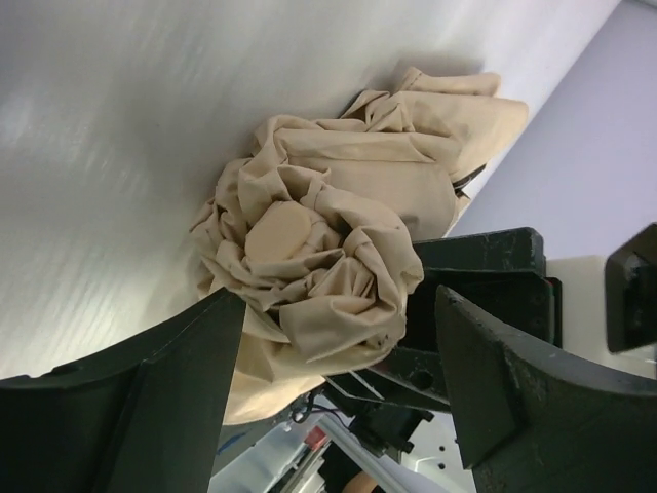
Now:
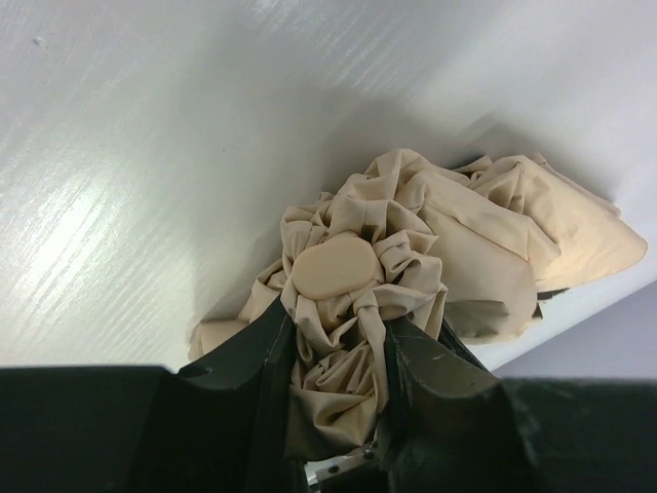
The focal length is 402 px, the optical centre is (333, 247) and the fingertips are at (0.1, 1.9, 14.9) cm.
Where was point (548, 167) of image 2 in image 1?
[421, 82]
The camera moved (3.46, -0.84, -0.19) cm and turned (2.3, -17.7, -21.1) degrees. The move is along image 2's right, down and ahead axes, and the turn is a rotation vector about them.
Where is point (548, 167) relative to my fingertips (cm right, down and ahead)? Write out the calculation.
Same point in image 1: (421, 82)
Lens distortion: small
Without the rotation = (421, 82) rotated by (-2.3, 17.7, 21.1) degrees = (622, 150)
Shift in x = 622 − 548 = 74 px
Pixels from centre = 622 − 333 = 289 px
Depth = (focal length × move right − pixels from centre × move ahead) / shift = (402 × 3.46 − 289 × (-0.19)) / 74 = (1390.92 − (-54.91)) / 74 = 1445.83 / 74 = 19.5 cm
Right of the camera = (x − centre x) × depth / focal length = (548 − 333) × 19.5 / 402 = 10.4 cm
Down from the camera = (y − centre y) × depth / focal length = (167 − 247) × 19.5 / 402 = -3.9 cm
Offset = (right, down, depth) − fingertips = (10.4, -3.9, 19.5) − (0.1, 1.9, 14.9) = (10.3, -5.8, 4.6) cm
Is that point where the fingertips would close? no
